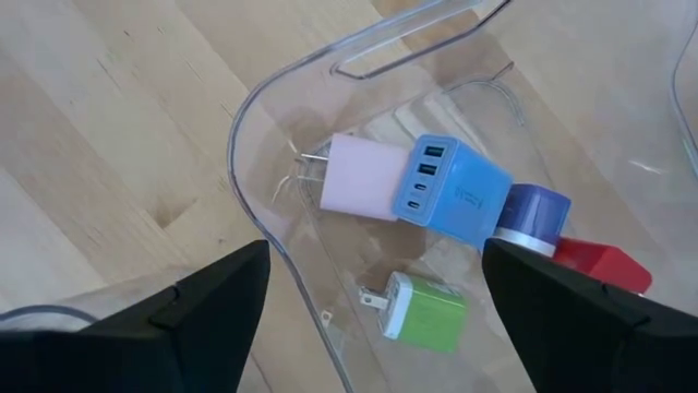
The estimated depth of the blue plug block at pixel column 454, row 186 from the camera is 17 cm.
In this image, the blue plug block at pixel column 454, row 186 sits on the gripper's right.
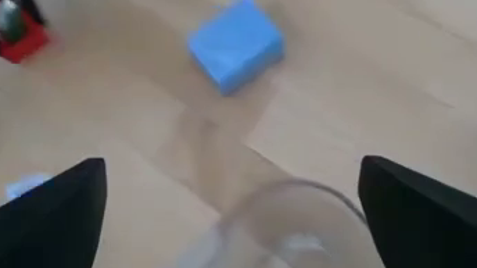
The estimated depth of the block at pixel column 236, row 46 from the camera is 31 cm.
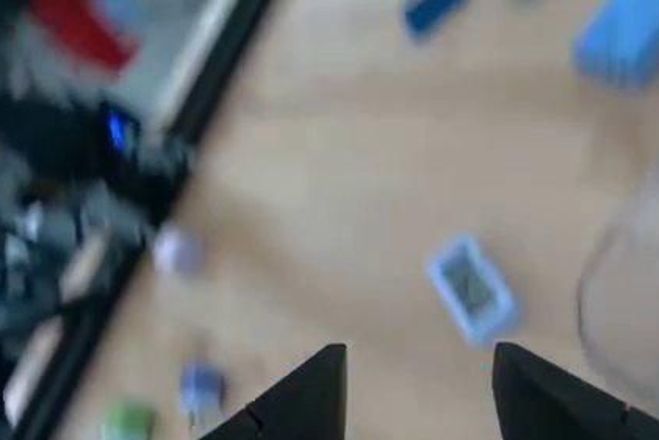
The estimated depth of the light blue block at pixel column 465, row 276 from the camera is 32 cm.
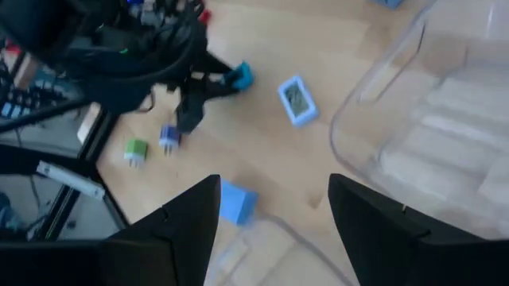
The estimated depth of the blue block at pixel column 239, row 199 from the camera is 33 cm.
